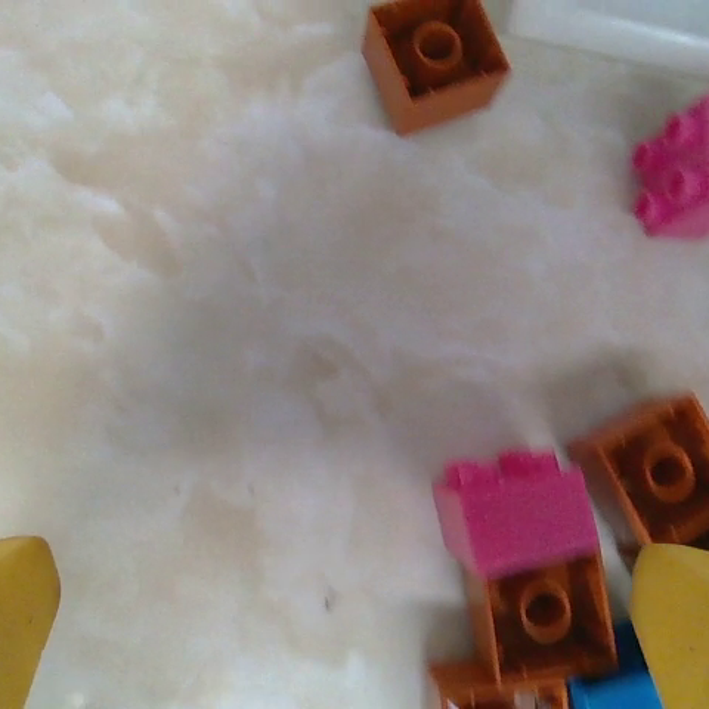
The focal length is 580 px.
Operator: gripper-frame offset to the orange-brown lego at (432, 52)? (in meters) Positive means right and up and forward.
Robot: (+0.026, +0.079, +0.123)
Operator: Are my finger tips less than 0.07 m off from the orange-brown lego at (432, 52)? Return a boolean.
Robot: False
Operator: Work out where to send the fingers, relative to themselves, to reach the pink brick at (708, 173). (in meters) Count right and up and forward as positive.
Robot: (+0.098, +0.049, +0.092)
